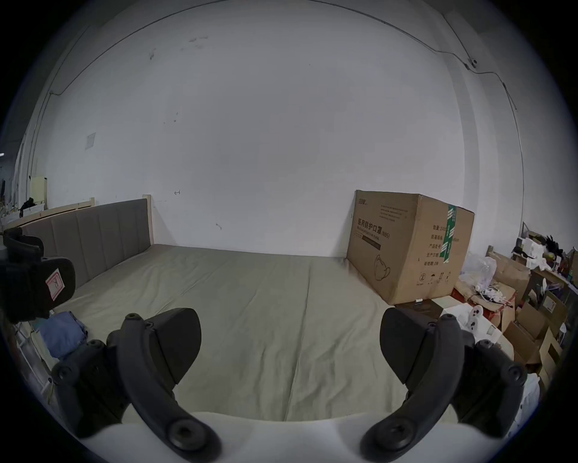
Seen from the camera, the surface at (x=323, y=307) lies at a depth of 62.2 centimetres.
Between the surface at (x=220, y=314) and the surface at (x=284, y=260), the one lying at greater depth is the surface at (x=284, y=260).
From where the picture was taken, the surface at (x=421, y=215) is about 54.6 centimetres away.
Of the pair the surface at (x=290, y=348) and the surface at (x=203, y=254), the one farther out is the surface at (x=203, y=254).
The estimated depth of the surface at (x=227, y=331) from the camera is 45.1 centimetres.
